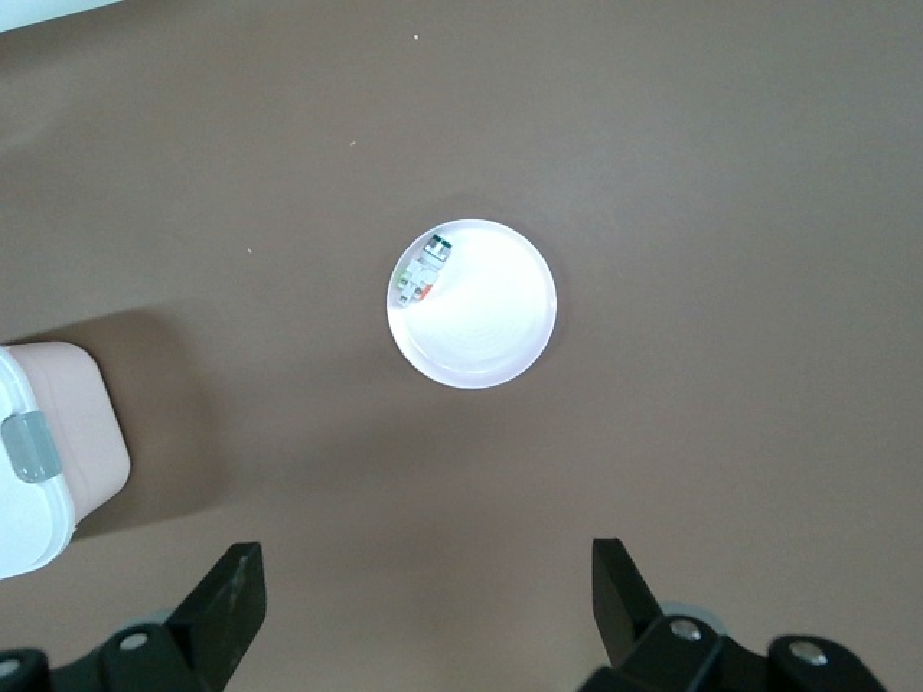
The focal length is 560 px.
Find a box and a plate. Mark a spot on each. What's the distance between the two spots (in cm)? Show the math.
Box: pixel (43, 449), depth ≈ 51.8 cm
Plate: pixel (491, 325), depth ≈ 62.0 cm
Offset across the image ≈ 44.1 cm
Depth offset = 62.0 - 51.8 = 10.2 cm
Straight-line distance = √(offset across the image² + depth offset²) = √(44.1² + 10.2²) = 45.3 cm
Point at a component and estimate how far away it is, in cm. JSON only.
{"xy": [426, 273], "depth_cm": 58.7}
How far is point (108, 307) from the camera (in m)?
0.650
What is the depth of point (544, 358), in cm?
62.5
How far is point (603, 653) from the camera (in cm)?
67.4
